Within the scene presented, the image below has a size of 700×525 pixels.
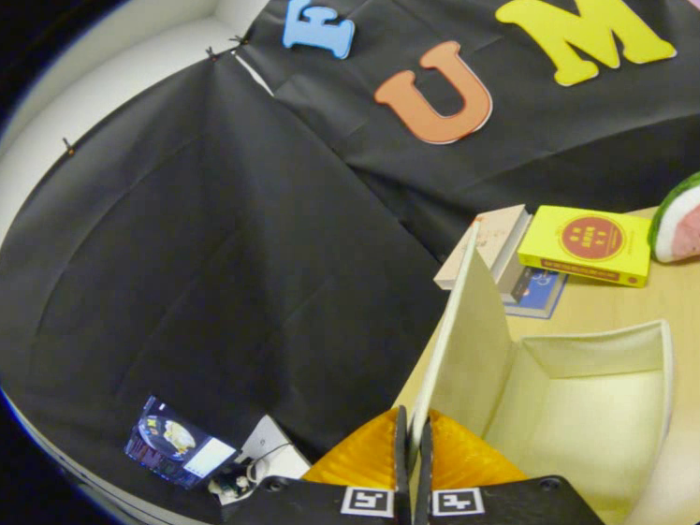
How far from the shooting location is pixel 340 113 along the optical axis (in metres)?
0.933

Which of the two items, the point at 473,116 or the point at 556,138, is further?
the point at 473,116

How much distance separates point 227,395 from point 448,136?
120.0 centimetres

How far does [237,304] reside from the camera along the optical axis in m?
0.933

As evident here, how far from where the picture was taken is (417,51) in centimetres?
62.7

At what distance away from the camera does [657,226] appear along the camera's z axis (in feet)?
1.070

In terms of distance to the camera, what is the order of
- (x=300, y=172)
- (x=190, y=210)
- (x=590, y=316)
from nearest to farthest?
(x=590, y=316), (x=190, y=210), (x=300, y=172)

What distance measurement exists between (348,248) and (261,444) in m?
0.871

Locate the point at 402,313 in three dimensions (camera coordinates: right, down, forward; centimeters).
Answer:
(19.0, 21.6, 108.1)

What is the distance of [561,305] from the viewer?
490 mm

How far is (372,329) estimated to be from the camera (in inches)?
41.48

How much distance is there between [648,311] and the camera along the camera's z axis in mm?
312

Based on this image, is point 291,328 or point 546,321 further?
point 291,328

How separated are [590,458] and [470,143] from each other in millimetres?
876

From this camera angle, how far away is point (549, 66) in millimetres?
443

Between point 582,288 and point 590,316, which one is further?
point 582,288

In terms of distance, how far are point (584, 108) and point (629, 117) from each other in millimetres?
120

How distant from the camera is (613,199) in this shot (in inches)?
21.79

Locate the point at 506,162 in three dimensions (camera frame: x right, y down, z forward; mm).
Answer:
(418, -331, 717)

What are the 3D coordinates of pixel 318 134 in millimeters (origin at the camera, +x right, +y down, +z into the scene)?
(-139, -530, 1011)

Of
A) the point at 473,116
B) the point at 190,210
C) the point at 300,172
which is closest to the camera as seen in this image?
the point at 473,116

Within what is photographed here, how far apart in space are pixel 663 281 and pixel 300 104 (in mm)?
1216

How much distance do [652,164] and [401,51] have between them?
0.769 meters
